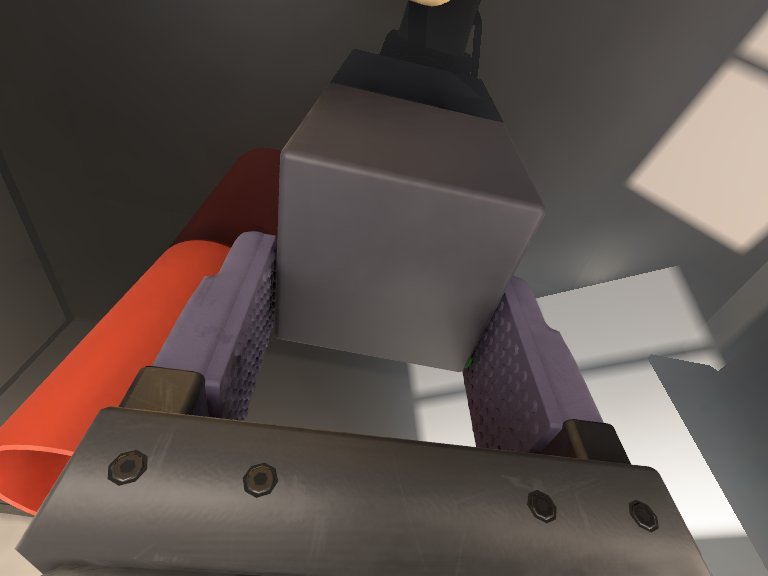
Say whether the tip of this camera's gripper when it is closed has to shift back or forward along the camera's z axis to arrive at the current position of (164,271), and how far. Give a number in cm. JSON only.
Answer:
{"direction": "forward", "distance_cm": 2.8}

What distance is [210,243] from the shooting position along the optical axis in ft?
0.58

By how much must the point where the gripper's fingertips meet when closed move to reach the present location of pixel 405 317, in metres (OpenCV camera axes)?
(0.008, 0.004, -0.016)

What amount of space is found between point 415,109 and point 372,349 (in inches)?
3.05

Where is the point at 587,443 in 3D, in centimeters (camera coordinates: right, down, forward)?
(4.1, 3.1, 8.0)

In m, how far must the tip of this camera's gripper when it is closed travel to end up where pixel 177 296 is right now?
0.08

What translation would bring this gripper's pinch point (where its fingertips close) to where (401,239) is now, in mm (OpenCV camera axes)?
(6, -16, -32)

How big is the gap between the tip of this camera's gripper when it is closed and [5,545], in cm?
363.9

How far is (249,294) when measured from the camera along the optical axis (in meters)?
0.10

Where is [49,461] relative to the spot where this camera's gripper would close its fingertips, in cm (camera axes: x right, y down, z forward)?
(-11.2, 5.5, 0.5)

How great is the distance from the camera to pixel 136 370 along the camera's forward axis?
122mm

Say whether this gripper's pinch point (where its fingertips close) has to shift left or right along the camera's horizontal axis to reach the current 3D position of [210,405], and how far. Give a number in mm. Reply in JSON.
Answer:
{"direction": "left", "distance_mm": 33}

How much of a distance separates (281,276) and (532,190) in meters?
0.07

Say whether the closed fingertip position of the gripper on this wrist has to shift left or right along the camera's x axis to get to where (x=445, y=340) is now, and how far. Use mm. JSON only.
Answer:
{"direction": "right", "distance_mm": 20}

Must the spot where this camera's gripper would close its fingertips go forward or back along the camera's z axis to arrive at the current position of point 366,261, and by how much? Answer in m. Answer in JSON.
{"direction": "back", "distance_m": 0.027}

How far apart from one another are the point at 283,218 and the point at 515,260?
5.8cm

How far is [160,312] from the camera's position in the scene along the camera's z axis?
0.461 feet

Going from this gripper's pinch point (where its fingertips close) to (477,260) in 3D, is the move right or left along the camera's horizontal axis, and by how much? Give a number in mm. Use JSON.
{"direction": "right", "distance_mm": 25}

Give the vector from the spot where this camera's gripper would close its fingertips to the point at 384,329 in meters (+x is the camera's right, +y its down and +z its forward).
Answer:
(0.002, 0.008, -0.012)

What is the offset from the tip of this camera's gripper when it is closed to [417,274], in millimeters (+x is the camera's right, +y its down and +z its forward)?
(10, -8, -26)
